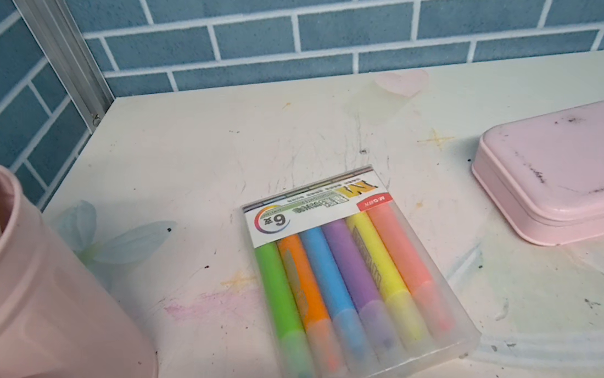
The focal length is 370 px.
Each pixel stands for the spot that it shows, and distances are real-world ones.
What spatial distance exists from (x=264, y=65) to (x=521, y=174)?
31.4 centimetres

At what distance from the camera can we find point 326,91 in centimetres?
39.4

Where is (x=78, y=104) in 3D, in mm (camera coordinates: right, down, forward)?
(-256, -87, 448)

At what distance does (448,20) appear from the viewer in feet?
1.354

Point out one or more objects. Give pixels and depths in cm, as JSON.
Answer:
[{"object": "highlighter pack", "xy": [354, 294], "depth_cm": 20.5}]

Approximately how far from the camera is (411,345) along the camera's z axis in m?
0.178

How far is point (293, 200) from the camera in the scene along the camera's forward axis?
0.844 feet

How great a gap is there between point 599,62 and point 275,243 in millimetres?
348

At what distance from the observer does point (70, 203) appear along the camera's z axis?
317 millimetres

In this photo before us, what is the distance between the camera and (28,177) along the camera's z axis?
1.225 ft

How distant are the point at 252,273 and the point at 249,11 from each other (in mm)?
291

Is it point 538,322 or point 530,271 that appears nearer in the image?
point 538,322

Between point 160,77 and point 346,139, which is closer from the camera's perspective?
point 346,139

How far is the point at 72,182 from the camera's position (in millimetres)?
340

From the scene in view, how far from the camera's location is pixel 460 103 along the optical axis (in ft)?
1.135

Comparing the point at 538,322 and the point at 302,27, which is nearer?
the point at 538,322

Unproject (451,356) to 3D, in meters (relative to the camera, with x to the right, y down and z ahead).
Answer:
(0.078, 0.082, 0.180)

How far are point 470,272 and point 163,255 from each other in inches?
8.05
